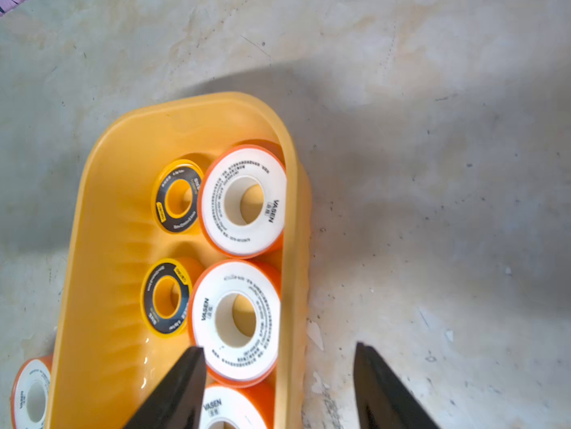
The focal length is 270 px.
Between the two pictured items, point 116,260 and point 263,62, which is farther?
point 263,62

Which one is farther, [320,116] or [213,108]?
[320,116]

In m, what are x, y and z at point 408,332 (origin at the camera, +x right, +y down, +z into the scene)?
(0.070, 0.063, 0.164)

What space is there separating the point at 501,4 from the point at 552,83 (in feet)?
0.178

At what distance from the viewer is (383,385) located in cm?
7.1

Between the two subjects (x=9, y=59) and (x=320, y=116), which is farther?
(x=9, y=59)

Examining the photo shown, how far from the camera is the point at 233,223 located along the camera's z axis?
0.593ft

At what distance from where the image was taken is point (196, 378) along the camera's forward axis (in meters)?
0.092

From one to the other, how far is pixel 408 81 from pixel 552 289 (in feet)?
0.431

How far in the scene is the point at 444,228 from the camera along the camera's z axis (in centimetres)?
16.3

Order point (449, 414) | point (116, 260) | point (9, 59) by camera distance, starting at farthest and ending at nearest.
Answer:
point (9, 59) → point (116, 260) → point (449, 414)

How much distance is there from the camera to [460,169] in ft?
0.539

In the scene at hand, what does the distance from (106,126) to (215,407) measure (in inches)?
11.00

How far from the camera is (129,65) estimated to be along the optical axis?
0.284 m

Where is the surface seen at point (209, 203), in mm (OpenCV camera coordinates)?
(-53, -8, 186)

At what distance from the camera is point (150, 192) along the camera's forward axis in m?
0.218

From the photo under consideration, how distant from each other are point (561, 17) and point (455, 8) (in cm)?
5.3

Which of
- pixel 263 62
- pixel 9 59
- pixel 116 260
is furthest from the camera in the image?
pixel 9 59

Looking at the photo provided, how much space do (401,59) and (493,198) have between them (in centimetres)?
9.8

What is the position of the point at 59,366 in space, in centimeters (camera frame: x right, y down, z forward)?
(-14.4, 8.9, 16.6)

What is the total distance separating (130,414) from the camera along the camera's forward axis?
0.680ft

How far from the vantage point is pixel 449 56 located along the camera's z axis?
173 mm

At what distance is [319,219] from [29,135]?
1.360 feet
